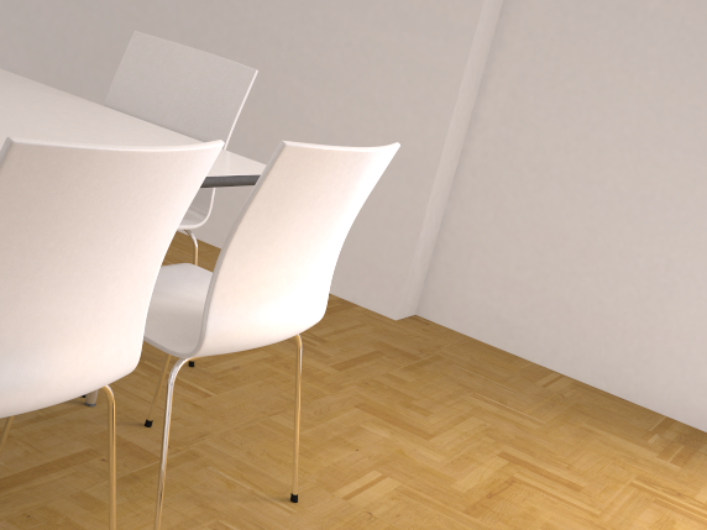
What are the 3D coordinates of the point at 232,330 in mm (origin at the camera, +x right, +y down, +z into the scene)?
(-242, 132, 2202)

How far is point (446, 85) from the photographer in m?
4.24

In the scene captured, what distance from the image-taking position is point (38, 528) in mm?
2292

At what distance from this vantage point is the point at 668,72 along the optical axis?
4009 mm

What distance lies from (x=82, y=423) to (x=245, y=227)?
3.26ft

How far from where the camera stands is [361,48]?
174 inches

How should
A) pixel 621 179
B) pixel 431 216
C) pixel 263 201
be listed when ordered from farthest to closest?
pixel 431 216
pixel 621 179
pixel 263 201

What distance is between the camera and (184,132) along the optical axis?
10.9 ft

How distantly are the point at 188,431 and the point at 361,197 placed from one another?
0.91 meters

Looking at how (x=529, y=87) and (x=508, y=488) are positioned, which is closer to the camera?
(x=508, y=488)

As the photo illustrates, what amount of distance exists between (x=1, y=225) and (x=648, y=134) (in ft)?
9.91

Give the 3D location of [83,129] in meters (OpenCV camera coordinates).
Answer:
(-0.67, -0.34, 2.76)

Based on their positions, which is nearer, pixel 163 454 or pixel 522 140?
pixel 163 454

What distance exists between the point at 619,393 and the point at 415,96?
1.40 m

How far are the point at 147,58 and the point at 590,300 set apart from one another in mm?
1920

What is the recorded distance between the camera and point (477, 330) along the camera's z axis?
4471 mm

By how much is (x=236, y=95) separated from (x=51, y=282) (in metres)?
1.66

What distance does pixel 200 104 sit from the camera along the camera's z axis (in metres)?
3.30

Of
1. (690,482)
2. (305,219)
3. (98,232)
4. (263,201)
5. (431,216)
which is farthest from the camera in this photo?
(431,216)

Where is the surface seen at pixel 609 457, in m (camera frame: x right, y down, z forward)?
(0.83, 0.63, 3.54)

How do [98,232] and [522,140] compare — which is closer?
[98,232]

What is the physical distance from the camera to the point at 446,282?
452cm

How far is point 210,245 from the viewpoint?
4.85 metres
